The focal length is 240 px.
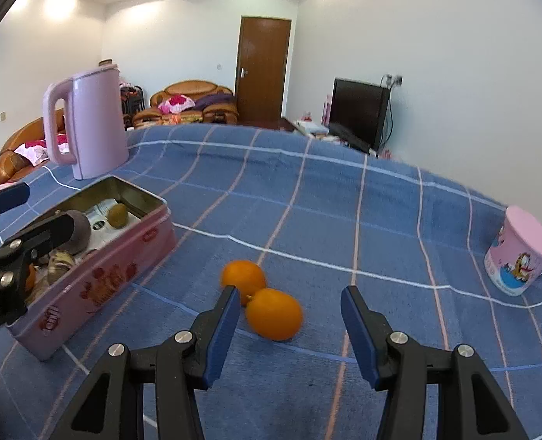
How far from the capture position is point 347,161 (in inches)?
12.81

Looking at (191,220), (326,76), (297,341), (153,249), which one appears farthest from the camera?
(326,76)

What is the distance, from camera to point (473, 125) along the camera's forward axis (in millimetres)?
751

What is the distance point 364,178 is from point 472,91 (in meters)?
1.071

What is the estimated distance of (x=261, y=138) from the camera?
369mm

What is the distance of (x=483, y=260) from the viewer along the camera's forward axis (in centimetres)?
23.1

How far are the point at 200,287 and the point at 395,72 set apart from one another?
1.767 m

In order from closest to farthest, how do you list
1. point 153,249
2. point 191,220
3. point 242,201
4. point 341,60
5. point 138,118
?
1. point 153,249
2. point 191,220
3. point 242,201
4. point 341,60
5. point 138,118

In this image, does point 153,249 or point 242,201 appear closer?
point 153,249

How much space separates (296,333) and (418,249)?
7.64 inches

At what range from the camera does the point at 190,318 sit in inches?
6.48

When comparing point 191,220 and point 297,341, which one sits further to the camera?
point 191,220

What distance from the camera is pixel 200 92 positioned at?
328.5 centimetres

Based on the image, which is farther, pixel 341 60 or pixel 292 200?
pixel 341 60

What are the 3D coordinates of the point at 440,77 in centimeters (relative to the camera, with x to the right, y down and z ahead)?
(90.6, -80.7, 88.7)

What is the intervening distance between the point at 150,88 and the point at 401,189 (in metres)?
4.476

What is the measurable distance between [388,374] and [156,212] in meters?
0.207

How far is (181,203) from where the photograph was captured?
30.0 cm

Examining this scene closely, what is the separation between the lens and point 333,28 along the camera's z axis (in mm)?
1965

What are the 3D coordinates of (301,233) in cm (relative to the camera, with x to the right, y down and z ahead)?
(3.3, 1.5, 26.2)

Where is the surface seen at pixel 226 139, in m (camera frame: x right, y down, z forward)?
(-0.075, -0.134, 0.381)

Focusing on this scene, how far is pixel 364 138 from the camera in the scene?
1.510 meters

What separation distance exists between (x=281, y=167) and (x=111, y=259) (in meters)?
0.256
